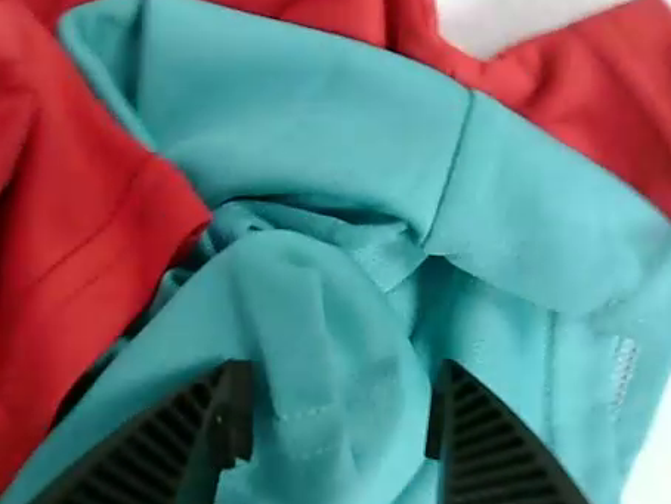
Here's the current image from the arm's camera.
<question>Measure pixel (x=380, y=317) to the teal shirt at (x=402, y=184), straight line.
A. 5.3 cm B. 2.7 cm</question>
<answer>B</answer>
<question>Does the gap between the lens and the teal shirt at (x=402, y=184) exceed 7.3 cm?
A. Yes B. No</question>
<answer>A</answer>
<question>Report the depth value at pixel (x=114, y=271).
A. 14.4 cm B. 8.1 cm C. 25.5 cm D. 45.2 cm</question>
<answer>A</answer>
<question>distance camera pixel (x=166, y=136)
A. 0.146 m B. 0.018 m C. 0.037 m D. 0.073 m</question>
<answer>A</answer>
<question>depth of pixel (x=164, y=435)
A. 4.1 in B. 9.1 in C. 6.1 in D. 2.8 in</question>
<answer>A</answer>
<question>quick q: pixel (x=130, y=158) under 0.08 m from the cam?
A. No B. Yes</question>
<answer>A</answer>
